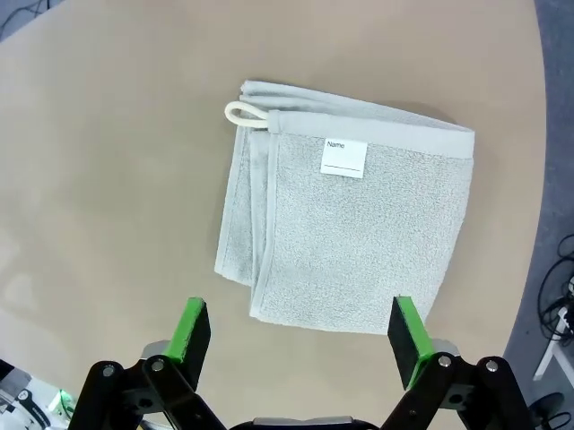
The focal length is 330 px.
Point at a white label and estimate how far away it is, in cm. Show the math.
Pixel: (343, 156)
Opposite edges: (323, 154), (364, 160)
Apparent size = sqrt((364 - 323)**2 + (160 - 154)**2) = 41 px
True size ~ 3.1 cm
Distance from the camera = focal length * true size / apparent size = 330 * 3.1 / 41 = 25.0 cm
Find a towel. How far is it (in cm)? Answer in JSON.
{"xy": [326, 246], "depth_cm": 26.0}
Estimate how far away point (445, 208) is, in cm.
22.2
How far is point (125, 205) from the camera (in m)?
0.295
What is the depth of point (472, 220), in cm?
24.7
